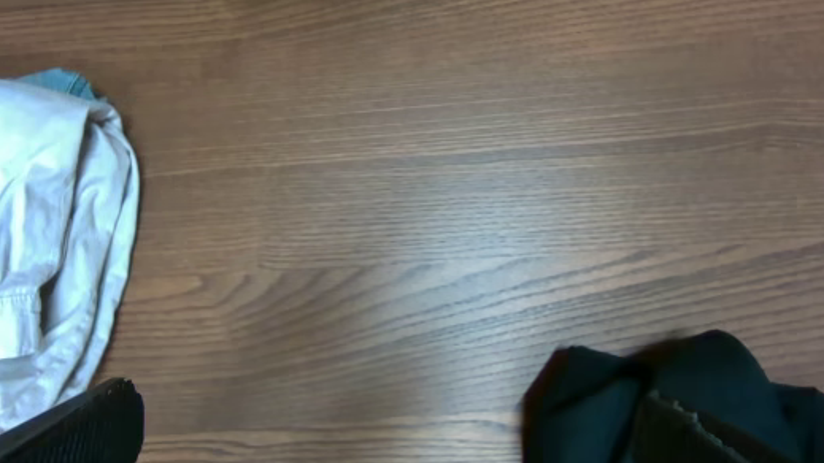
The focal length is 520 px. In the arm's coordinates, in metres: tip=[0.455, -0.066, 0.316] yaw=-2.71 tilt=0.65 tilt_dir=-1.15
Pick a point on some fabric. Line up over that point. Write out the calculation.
Fabric: pixel (11, 184)
Going straight down, the gripper lands at: (384, 346)
Error right in the image ≈ -0.257 m
Error up in the image ≈ 0.107 m
Image right, in the arm's axes = (cos(yaw), sin(yaw)) = (cos(-2.71), sin(-2.71)) = (-0.908, -0.418)
Image up, in the arm's axes = (-sin(yaw), cos(yaw)) = (0.418, -0.908)
Move = error right · image right + error up · image up = -0.257 · (-0.908, -0.418) + 0.107 · (0.418, -0.908) = (0.278, 0.010) m
New position = tip + move = (0.455, -0.066) + (0.278, 0.010) = (0.733, -0.056) m
Distance to move = √(0.278² + 0.010²) = 0.278 m
Lined up before the move (within 0.02 m)? 0.278 ≥ 0.02, so no
